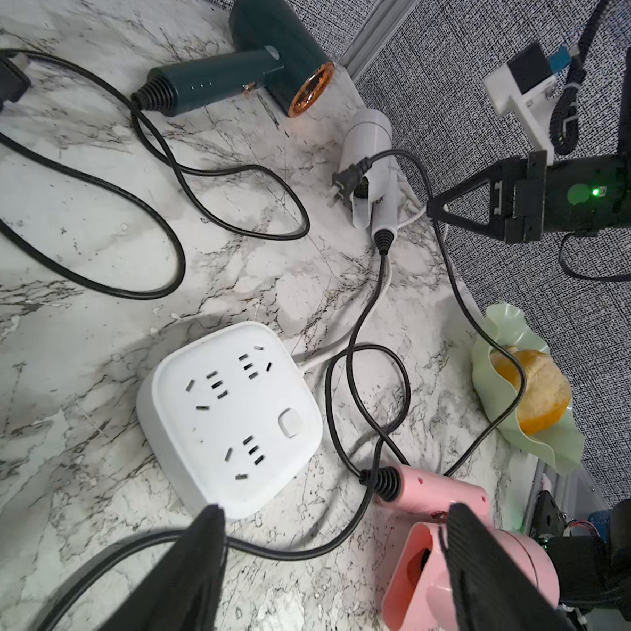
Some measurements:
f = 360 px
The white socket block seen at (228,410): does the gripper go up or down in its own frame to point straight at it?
down

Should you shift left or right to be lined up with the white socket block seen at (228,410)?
left

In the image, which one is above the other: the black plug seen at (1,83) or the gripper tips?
the black plug seen at (1,83)

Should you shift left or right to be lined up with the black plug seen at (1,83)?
left

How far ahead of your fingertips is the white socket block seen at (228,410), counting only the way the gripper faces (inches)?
3.8

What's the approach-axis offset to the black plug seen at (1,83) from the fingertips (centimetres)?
17.7

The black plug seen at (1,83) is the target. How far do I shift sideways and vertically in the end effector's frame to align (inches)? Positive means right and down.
-7.4, -4.2

